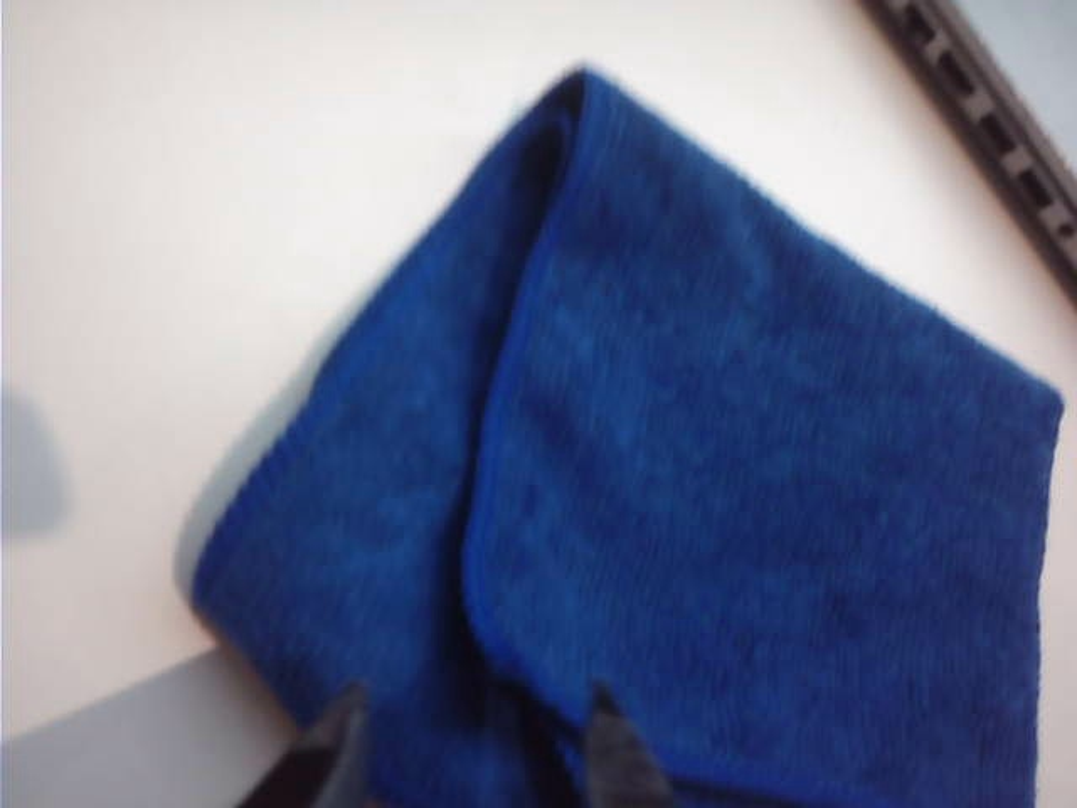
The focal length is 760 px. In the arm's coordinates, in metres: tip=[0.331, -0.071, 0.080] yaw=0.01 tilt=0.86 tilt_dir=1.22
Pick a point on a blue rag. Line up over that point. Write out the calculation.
Blue rag: pixel (630, 441)
Where the gripper would land: (416, 691)
Gap right in the picture ≈ 0.040 m
Gap up in the picture ≈ 0.048 m
Picture right, in the arm's axes = (cos(yaw), sin(yaw)) = (cos(0.01), sin(0.01)) = (1.000, 0.010)
Picture up, in the arm's axes = (-sin(yaw), cos(yaw)) = (-0.010, 1.000)
Move = gap right * picture right + gap up * picture up = 0.040 * (1.000, 0.010) + 0.048 * (-0.010, 1.000) = (0.040, 0.048) m
Goal = tip + move = (0.331, -0.071) + (0.040, 0.048) = (0.371, -0.023) m
Distance to move = sqrt(0.040^2 + 0.048^2) = 0.062 m
Lined up to begin with (within 0.02 m)? 0.062 >= 0.02, so no
